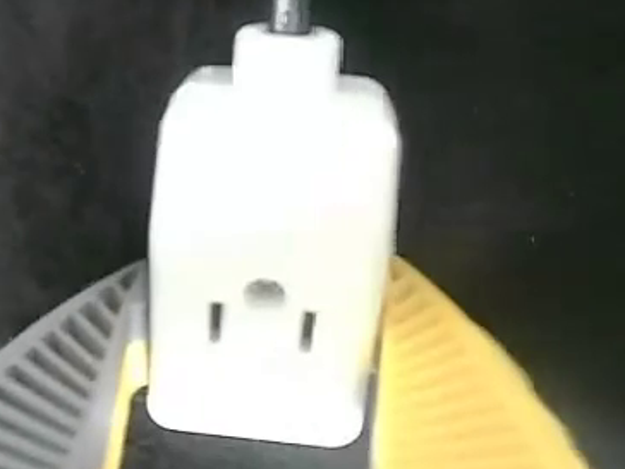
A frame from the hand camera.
the white plug at pixel (272, 234) width (real): 3 cm
true length of the white plug at pixel (272, 234): 6 cm
the white plug at pixel (272, 234) distance from viewpoint: 10 cm
